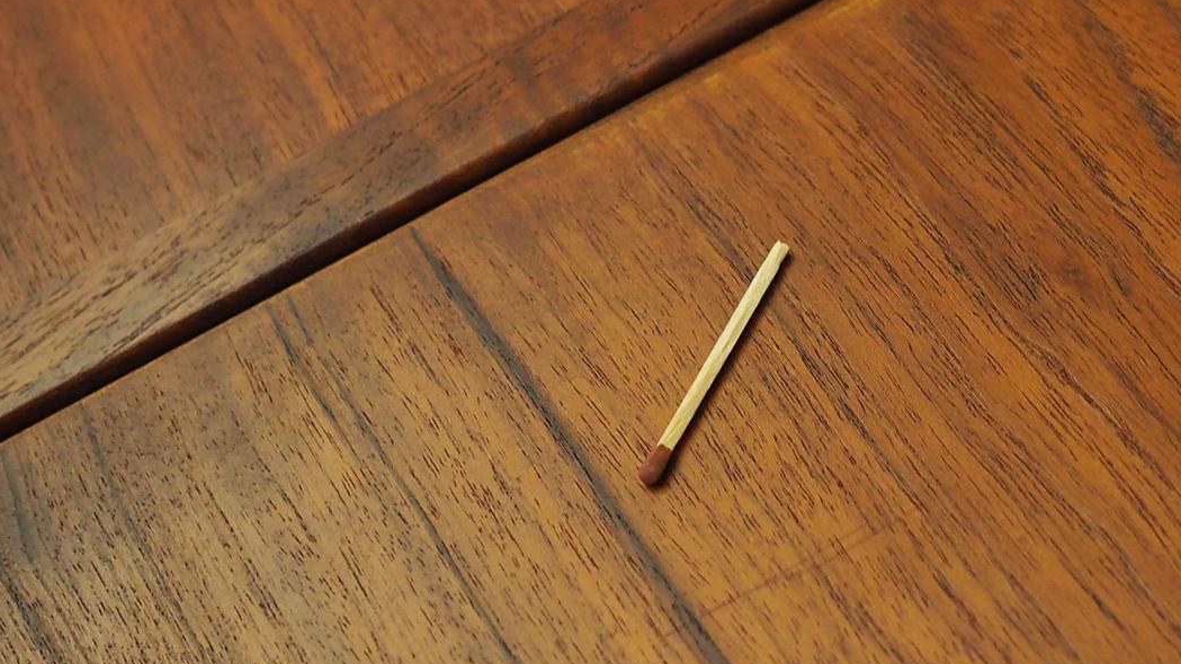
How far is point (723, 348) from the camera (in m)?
0.332
